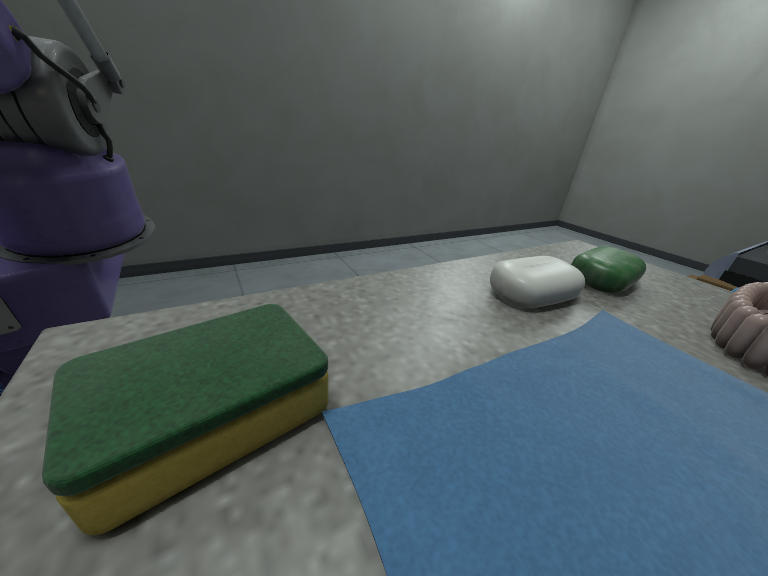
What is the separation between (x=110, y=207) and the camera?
1.248ft

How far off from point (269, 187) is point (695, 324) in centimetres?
230.9

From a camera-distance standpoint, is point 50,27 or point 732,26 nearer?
point 50,27

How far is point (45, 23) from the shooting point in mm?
1376

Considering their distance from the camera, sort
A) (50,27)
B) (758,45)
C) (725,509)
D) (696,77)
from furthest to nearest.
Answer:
(696,77) > (758,45) > (50,27) > (725,509)

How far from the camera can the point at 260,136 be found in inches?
78.22

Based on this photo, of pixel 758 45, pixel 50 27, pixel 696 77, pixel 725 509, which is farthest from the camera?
pixel 696 77

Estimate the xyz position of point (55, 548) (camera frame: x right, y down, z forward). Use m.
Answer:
(-0.106, 0.084, 0.097)

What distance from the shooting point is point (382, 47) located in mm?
2111

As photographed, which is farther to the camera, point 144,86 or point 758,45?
point 758,45

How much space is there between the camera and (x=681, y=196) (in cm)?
305.5

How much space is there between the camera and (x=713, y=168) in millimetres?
2834

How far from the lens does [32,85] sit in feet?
0.959

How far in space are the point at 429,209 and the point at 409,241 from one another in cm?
36.7

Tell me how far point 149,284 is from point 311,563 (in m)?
2.331

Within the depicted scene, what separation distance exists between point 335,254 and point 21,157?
228.8cm

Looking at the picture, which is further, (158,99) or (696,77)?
(696,77)

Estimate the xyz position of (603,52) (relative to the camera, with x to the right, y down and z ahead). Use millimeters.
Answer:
(2324, -2493, 3180)

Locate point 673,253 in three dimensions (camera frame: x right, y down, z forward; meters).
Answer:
(3.067, -0.366, 3.183)

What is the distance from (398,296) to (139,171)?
2.199 m

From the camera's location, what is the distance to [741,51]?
101.56 inches

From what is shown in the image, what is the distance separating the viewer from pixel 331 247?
8.534 ft

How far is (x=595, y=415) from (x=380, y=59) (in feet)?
8.557
